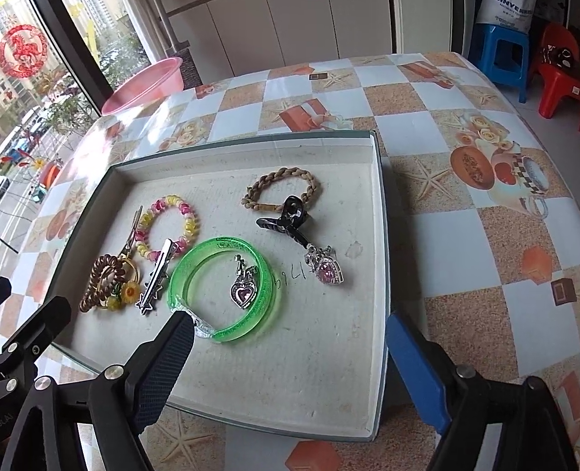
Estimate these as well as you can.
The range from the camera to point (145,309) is 0.192 metres.
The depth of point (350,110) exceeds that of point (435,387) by 0.216 metres.
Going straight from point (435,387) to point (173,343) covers 0.091 metres.
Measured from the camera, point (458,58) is 0.326 metres away.
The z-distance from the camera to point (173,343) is 0.091 metres.
